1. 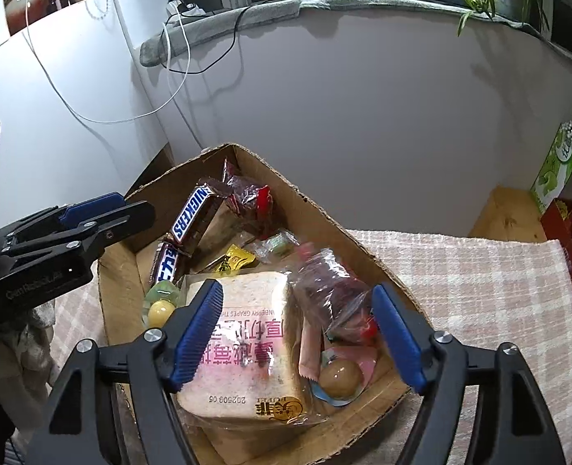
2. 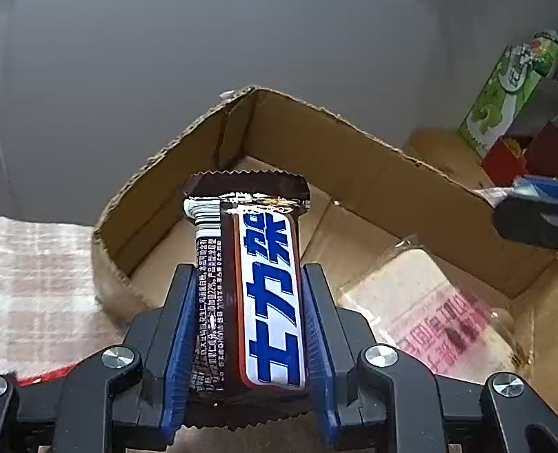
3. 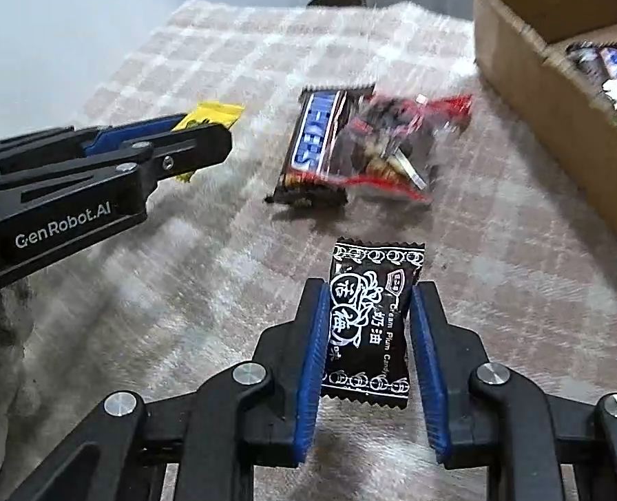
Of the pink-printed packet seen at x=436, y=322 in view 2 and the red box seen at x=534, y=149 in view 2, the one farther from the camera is the red box.
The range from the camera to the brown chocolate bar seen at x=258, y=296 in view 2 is 4.4 inches.
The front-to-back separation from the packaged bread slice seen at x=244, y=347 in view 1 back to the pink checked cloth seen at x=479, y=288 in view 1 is 1.1 inches.
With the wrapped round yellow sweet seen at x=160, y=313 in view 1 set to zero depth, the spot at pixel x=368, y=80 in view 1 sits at 10.0 inches.
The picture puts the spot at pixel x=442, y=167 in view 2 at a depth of 32.9 inches.
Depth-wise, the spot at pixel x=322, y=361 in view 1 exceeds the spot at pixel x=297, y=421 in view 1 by 1.7 inches.
